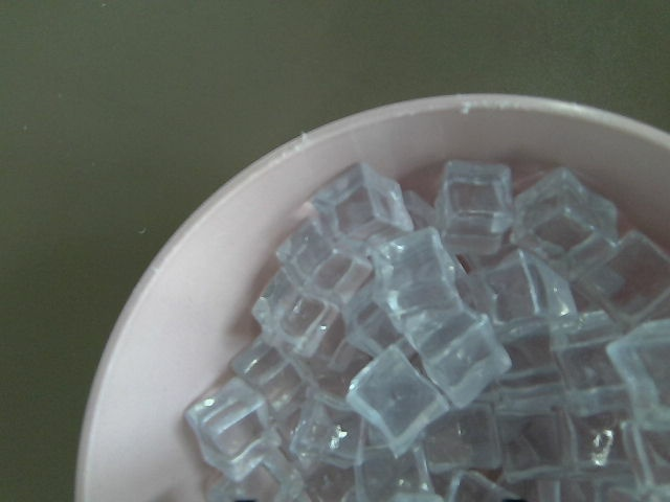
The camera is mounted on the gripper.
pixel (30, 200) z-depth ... 25 cm
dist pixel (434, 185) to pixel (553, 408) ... 8 cm
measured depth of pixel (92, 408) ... 13 cm
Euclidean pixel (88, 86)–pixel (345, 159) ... 18 cm
